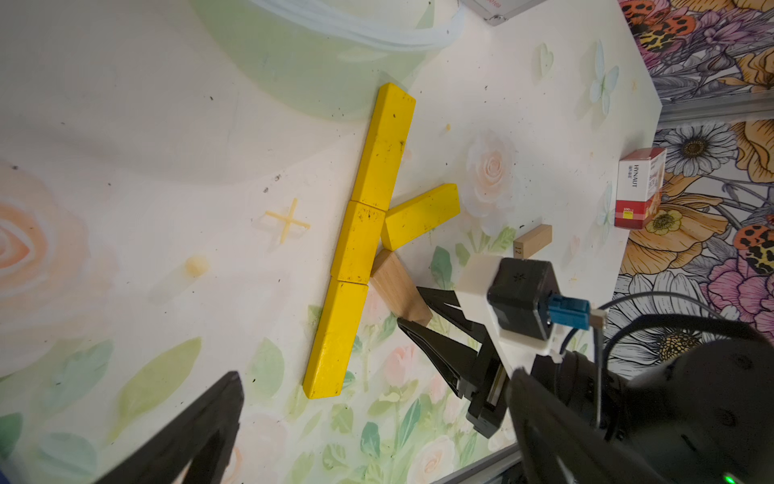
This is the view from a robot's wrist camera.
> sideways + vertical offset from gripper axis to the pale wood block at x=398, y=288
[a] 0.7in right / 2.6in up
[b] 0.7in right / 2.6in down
b
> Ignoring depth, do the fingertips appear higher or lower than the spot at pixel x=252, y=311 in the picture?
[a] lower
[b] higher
a
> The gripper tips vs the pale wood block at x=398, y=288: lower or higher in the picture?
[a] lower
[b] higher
a
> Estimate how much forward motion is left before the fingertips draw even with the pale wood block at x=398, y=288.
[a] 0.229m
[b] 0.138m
b
